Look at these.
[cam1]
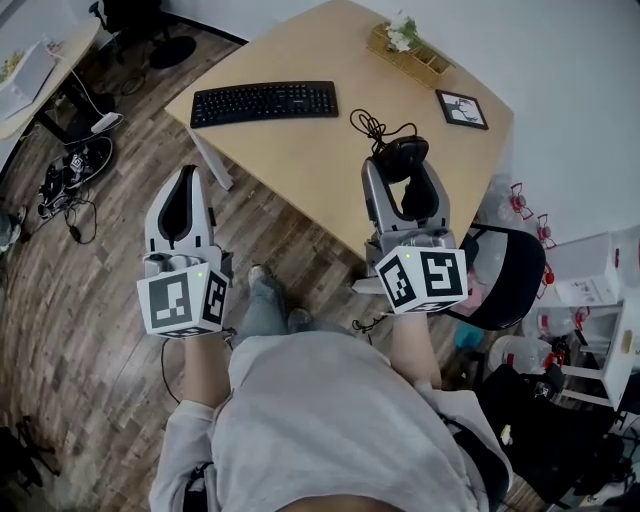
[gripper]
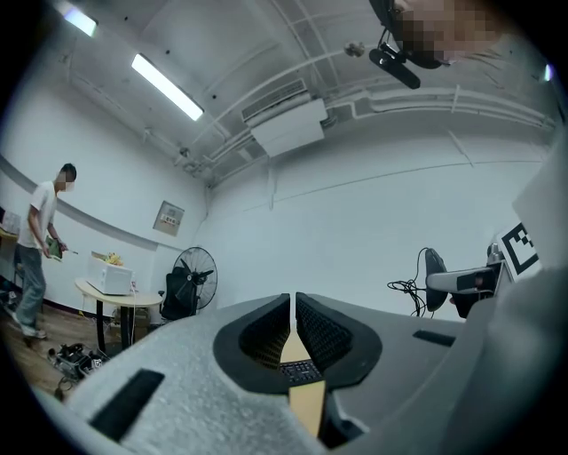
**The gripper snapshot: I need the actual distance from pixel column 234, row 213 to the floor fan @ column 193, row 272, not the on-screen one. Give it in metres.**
approx. 1.07 m

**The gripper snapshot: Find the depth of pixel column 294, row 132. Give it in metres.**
approx. 1.49 m

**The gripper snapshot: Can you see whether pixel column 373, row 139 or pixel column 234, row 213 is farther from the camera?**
pixel column 234, row 213

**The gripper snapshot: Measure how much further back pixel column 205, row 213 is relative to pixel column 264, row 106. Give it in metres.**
approx. 1.35 m

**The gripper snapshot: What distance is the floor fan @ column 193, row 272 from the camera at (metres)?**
approx. 1.39 m

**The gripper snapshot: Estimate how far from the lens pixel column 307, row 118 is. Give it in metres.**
approx. 1.31 m

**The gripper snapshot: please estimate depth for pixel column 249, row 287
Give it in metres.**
approx. 1.46 m

